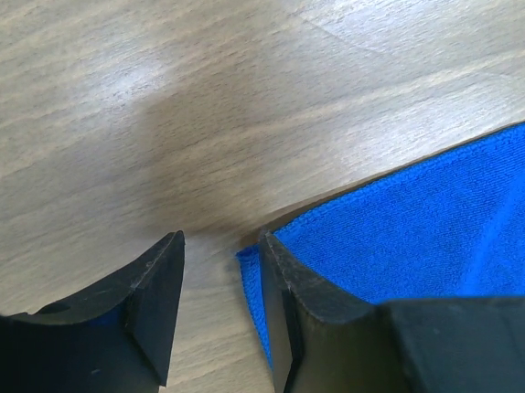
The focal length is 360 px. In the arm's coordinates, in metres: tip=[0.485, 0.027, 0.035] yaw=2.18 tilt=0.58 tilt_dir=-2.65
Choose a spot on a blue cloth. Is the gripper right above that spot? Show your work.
Blue cloth: pixel (434, 229)
Going straight down, the gripper lands at: (219, 226)
Gap right in the image ≈ 0.106 m
Gap up in the image ≈ -0.007 m
Image right, in the arm's axes = (cos(yaw), sin(yaw)) = (cos(2.18), sin(2.18)) = (-0.572, 0.820)
Image up, in the arm's axes = (-sin(yaw), cos(yaw)) = (-0.820, -0.572)
Move = gap right × image right + gap up × image up = 0.106 × (-0.572, 0.820) + (-0.007) × (-0.820, -0.572) = (-0.055, 0.091) m
Target = tip + move = (0.485, 0.027) + (-0.055, 0.091) = (0.430, 0.118) m
Length of the move = √((-0.055)² + 0.091²) = 0.106 m
Lined up (within 0.02 m)? 0.106 ≥ 0.02, so no
